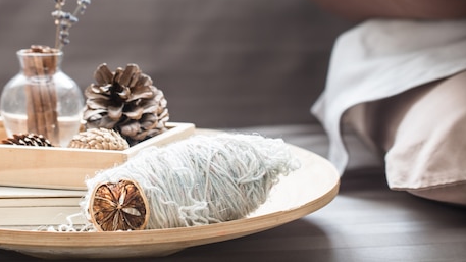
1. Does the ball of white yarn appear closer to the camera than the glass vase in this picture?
yes
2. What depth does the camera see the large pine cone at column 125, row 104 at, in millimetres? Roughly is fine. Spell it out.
one thousand two hundred two millimetres
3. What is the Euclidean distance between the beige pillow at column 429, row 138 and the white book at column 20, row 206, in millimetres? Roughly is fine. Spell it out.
four hundred seven millimetres
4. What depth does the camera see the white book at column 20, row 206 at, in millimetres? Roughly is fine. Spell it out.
one thousand seventy-nine millimetres
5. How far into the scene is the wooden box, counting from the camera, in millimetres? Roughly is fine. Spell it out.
one thousand one hundred five millimetres
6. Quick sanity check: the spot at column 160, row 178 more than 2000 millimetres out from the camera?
no
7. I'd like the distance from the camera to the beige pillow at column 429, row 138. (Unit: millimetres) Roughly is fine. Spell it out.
one thousand one hundred seventy-eight millimetres
